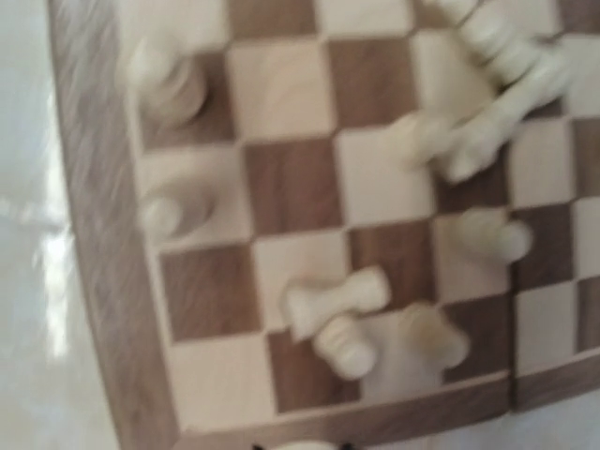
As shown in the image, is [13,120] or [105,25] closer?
[105,25]

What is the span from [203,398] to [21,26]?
0.147 metres

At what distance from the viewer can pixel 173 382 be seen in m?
0.150

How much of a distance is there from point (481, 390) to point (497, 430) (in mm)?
53

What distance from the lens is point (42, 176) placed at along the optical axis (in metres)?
0.160

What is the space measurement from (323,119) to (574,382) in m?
0.143

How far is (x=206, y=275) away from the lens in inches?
5.78

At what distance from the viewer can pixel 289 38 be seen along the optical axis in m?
0.142

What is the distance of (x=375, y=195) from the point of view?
0.151 meters

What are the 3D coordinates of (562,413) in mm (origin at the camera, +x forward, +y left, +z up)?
(203, -128, -91)

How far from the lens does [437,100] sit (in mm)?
150

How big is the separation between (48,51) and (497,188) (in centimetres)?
16.6

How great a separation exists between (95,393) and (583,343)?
0.631 feet

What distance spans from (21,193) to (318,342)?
0.118 meters

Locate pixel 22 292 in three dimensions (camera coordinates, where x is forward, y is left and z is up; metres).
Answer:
(0.163, 0.102, -0.025)

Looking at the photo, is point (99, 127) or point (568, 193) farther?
point (568, 193)

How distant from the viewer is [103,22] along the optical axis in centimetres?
13.4

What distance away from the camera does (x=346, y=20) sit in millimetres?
143

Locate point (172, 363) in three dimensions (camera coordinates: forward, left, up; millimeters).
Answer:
(149, 40, -45)

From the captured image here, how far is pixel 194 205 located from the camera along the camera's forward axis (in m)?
0.126
